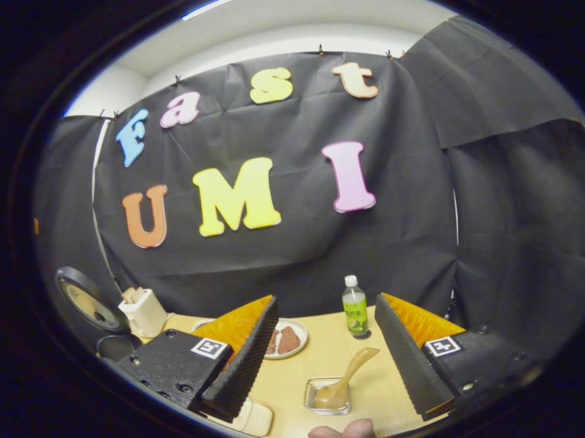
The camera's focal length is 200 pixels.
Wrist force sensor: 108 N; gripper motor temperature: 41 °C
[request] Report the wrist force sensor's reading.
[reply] 108 N
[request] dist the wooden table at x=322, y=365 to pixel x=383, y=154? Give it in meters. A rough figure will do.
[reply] approximately 0.86 m
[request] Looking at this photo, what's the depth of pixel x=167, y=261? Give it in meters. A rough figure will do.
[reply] approximately 0.75 m
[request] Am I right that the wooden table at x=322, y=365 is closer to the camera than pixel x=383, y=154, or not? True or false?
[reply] true
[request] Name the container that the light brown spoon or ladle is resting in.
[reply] A small square clear dish
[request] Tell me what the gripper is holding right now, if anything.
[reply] The gripper isn't holding anything; its jaws are open and empty.
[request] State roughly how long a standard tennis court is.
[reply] A standard tennis court is about 23.8 metres (78 feet) long.
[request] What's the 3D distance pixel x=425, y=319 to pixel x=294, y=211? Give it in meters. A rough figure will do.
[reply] approximately 0.67 m
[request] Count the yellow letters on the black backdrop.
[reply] Two yellow letters
